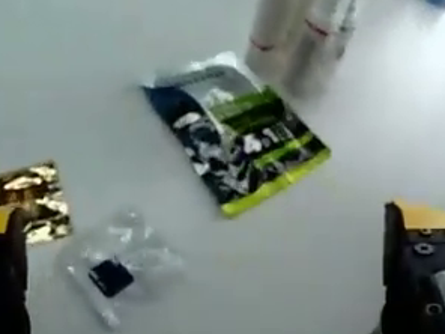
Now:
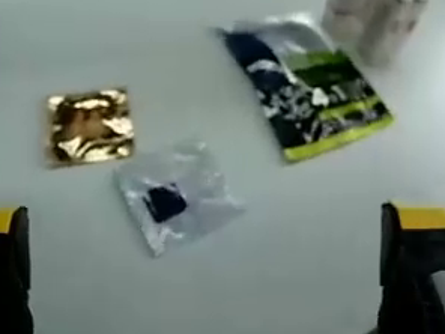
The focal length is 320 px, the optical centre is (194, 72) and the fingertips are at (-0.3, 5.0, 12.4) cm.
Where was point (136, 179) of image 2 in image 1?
[78, 257]
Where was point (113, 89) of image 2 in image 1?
[41, 165]
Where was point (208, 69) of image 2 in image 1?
[134, 130]
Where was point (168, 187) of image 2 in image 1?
[111, 261]
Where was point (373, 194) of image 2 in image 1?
[318, 235]
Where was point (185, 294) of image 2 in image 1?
out of view
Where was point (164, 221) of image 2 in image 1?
[114, 296]
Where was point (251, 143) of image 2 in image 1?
[187, 204]
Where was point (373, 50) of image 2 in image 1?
[302, 82]
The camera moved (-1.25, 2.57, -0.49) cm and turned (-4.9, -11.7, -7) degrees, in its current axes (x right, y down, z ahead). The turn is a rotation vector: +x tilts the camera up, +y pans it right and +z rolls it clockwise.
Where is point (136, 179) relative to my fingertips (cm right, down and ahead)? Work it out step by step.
Match in image 1: (78, 257)
Lens distortion: too large to triangulate
Depth by eye ≈ 19.4 cm
Right of the camera ≈ -3.8 cm
Down from the camera ≈ 6.9 cm
Offset = (right, down, depth) − fingertips = (-3.8, 6.9, 19.4) − (-0.3, 5.0, 12.4) = (-3.5, 1.9, 7.0) cm
Would the fingertips close on that exact spot? no
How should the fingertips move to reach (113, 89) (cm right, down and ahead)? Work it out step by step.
Match in image 1: (41, 165)
Lens distortion: too large to triangulate
Depth by eye ≈ 24.5 cm
Right of the camera ≈ -6.4 cm
Down from the camera ≈ 1.4 cm
Offset = (right, down, depth) − fingertips = (-6.4, 1.4, 24.5) − (-0.3, 5.0, 12.4) = (-6.1, -3.6, 12.1) cm
Would the fingertips close on that exact spot? no
